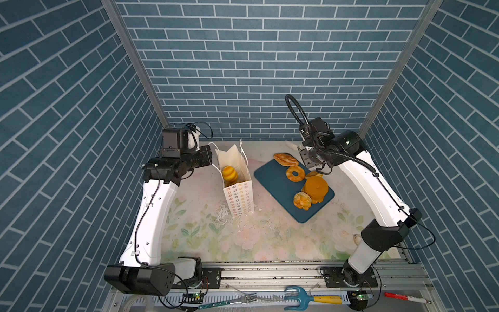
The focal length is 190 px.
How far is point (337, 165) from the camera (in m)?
0.48
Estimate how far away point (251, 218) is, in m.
0.92
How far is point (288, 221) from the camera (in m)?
0.91
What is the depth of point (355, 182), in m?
0.47
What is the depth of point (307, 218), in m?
0.91
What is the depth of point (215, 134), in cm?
124.3
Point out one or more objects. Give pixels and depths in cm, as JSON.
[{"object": "white paper bag", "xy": [237, 184], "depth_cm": 72.9}, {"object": "long oval yellow bread", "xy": [230, 175], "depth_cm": 89.7}, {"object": "knotted yellow bread roll", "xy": [302, 200], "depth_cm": 89.3}, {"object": "large round orange cake", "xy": [316, 187], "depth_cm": 92.3}]
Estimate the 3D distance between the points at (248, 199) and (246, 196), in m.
0.03
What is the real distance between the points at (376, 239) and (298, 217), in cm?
45.7
